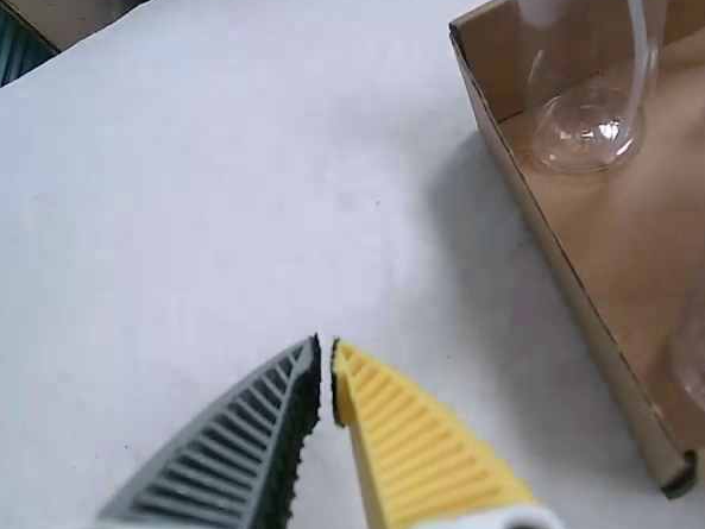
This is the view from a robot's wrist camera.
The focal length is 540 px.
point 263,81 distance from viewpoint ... 30.4 centimeters
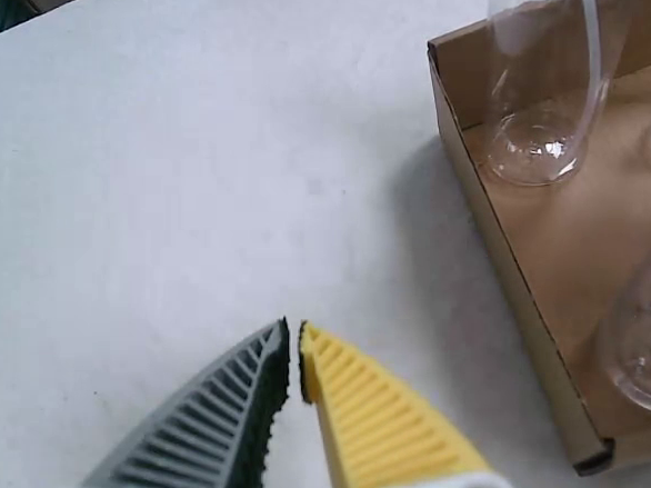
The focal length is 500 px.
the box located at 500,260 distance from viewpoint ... 19.3 centimeters
